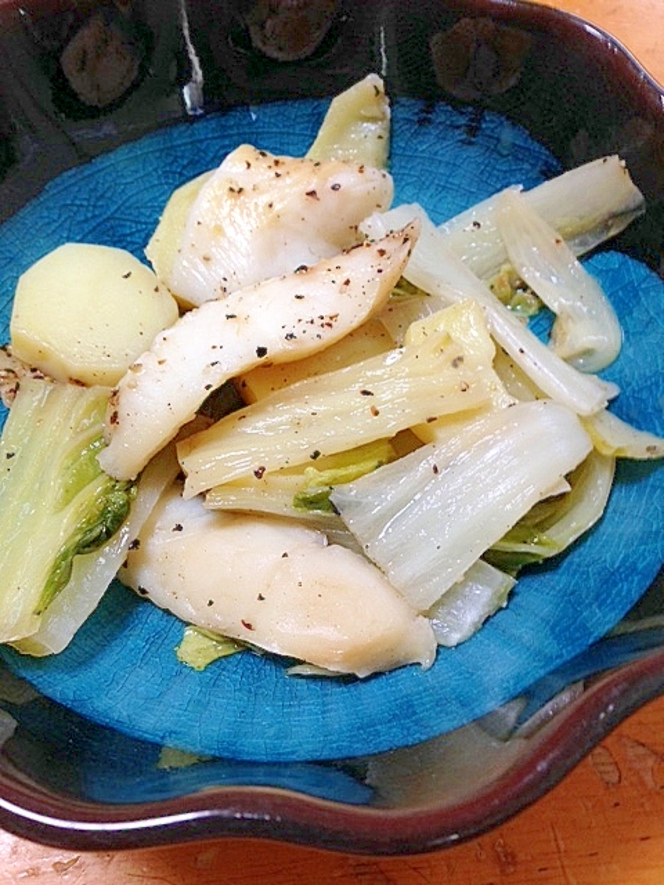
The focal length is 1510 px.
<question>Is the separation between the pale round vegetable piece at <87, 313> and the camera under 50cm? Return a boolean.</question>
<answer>True</answer>
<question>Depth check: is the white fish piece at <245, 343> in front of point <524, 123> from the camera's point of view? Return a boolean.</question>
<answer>True</answer>
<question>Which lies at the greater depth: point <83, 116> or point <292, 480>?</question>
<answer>Looking at point <83, 116> and point <292, 480>, the one further back is point <83, 116>.</answer>
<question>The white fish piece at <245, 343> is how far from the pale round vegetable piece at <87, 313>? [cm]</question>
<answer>The distance of the pale round vegetable piece at <87, 313> from the white fish piece at <245, 343> is about 5.2cm.</answer>
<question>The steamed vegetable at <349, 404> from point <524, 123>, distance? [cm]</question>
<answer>distance from the steamed vegetable at <349, 404> to point <524, 123> is roughly 10.6cm</answer>
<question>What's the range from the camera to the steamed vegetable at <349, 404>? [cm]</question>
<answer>The camera is separated from the steamed vegetable at <349, 404> by 32.4cm.</answer>
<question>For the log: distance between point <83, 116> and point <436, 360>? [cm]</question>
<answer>Point <83, 116> and point <436, 360> are 12.8cm apart.</answer>
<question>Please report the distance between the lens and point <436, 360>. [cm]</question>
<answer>Point <436, 360> is at a depth of 32.6cm.</answer>
